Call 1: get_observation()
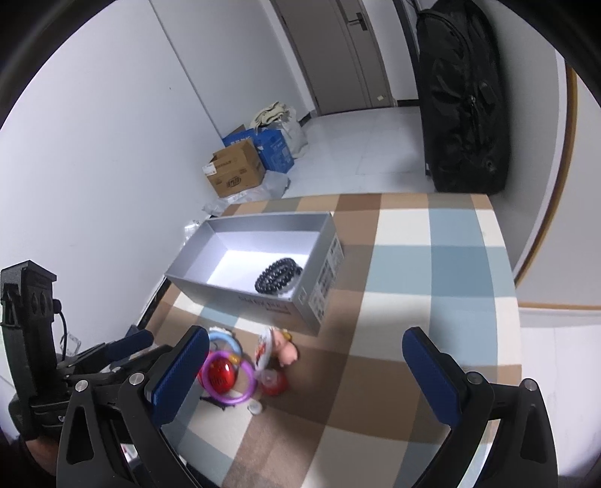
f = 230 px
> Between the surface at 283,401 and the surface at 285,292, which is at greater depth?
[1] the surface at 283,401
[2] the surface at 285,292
[2]
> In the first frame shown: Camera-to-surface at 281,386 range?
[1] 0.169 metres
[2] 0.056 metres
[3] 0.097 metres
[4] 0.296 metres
[1]
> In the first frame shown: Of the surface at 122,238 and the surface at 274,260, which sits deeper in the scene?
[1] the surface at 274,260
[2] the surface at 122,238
[2]
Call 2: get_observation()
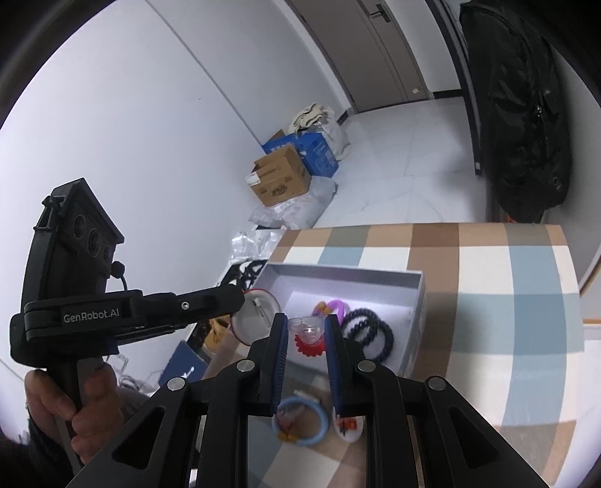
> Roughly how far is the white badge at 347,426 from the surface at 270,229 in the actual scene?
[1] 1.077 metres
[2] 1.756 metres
[1]
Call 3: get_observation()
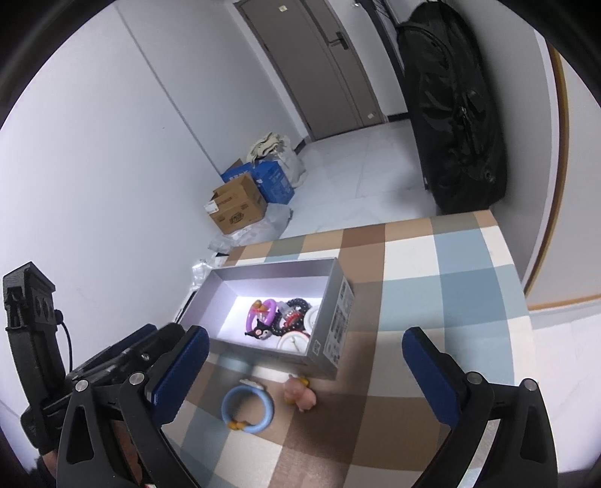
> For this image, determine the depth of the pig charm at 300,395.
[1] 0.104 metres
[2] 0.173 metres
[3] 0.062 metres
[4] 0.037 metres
[2]
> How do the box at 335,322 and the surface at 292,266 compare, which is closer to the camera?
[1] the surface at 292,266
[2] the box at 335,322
[2]
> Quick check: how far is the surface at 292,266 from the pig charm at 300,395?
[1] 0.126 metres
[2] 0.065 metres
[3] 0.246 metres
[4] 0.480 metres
[1]
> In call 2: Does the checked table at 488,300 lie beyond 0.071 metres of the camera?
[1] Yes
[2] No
[1]
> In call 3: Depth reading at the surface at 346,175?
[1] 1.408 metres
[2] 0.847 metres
[1]
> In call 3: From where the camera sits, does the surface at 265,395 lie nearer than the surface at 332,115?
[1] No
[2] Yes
[2]
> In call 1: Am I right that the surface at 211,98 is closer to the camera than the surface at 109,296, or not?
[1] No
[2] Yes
[1]
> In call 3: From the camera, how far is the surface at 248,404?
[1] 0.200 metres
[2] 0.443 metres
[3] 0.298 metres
[1]
